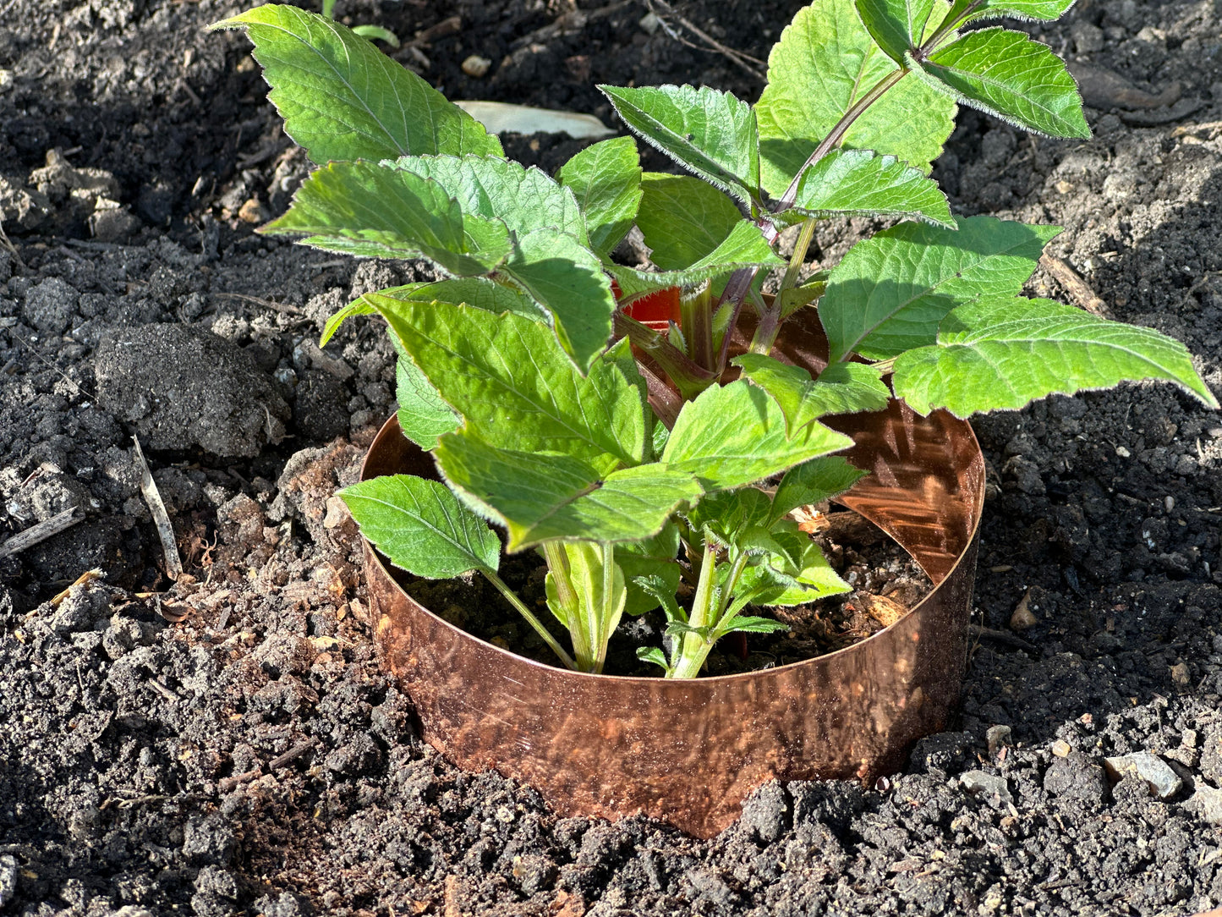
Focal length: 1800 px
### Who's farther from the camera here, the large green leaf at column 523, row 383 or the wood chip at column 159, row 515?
The wood chip

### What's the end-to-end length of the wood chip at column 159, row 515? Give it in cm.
4.9 centimeters

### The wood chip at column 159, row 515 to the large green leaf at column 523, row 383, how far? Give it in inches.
7.8 inches

